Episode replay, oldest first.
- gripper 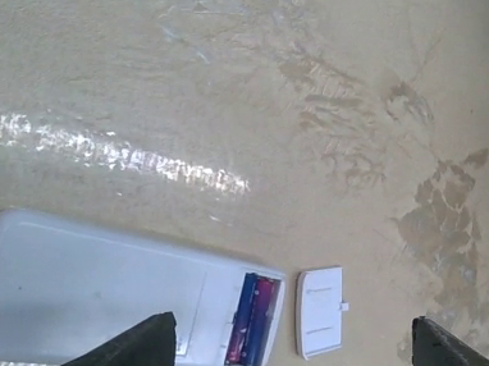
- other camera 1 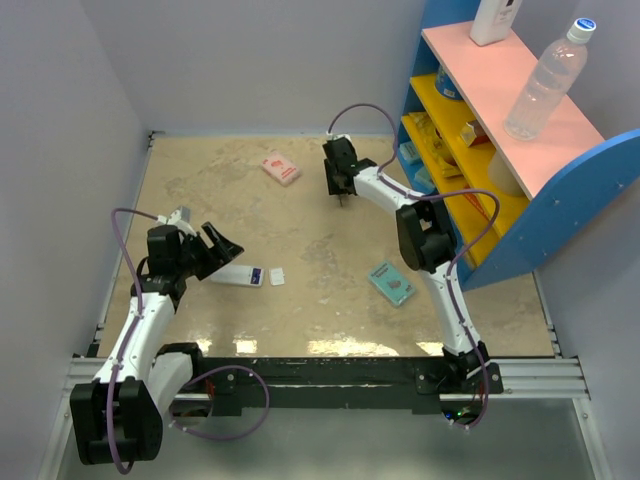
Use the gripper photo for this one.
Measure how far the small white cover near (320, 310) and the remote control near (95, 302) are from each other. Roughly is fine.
130 mm
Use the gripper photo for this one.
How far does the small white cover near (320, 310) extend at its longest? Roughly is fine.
50 mm
